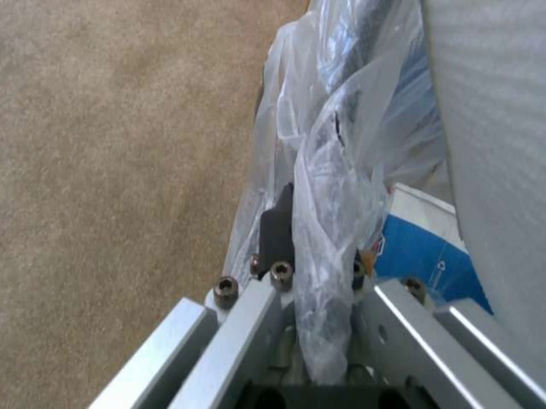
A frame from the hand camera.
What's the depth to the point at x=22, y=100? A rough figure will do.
approx. 45 centimeters
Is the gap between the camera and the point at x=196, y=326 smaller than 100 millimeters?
yes
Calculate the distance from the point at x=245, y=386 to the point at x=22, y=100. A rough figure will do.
approx. 58 centimeters
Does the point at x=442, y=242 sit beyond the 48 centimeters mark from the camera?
no
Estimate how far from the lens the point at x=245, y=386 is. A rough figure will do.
approx. 7 centimeters
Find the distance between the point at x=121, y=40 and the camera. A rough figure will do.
approx. 57 centimeters
